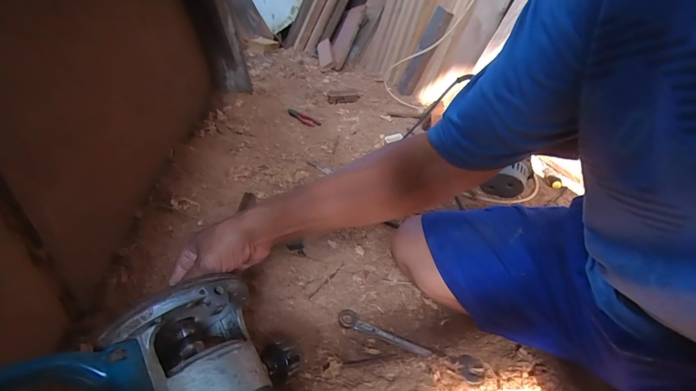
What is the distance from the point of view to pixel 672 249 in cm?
23.5

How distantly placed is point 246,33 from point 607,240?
1.927 metres

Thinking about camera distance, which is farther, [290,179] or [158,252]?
[290,179]

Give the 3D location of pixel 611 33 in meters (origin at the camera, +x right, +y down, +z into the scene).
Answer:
(0.169, -0.104, 0.217)

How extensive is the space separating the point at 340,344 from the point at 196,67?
994 millimetres

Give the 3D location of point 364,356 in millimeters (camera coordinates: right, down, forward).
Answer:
(27, 264, 552)

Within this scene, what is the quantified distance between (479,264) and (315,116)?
3.366 feet

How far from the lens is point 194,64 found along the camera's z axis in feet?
3.598

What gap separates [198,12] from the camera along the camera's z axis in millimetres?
1019

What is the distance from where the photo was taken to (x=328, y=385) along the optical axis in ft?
1.693

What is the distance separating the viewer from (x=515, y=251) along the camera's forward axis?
19.58 inches

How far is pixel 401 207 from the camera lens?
1.302 ft

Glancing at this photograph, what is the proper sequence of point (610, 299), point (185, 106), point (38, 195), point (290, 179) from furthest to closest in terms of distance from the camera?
1. point (185, 106)
2. point (290, 179)
3. point (38, 195)
4. point (610, 299)

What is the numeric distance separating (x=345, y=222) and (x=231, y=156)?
29.24 inches

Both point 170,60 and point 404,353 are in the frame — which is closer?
point 404,353

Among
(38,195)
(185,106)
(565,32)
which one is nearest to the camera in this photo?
(565,32)

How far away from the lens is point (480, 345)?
0.562m

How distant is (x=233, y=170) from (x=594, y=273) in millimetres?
852

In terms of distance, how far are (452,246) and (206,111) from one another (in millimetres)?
1078

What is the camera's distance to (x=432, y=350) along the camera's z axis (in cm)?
55.9

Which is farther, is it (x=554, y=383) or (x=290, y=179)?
(x=290, y=179)

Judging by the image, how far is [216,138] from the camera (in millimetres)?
1108

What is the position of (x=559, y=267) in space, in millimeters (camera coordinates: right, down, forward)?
(289, 98, 463)
